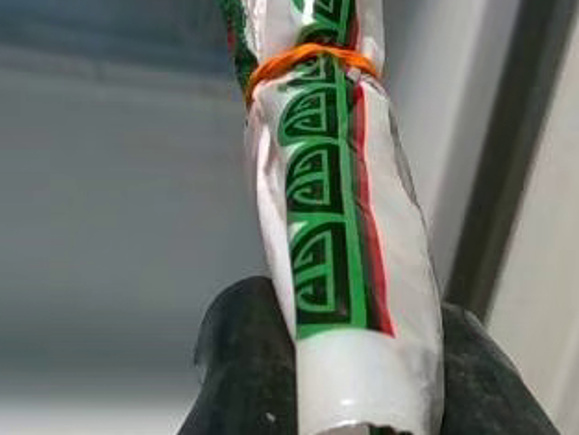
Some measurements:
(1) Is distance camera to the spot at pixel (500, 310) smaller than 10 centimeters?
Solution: no
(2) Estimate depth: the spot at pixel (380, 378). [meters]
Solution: approx. 0.063 meters
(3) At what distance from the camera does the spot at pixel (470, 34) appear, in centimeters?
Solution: approx. 28.3 centimeters
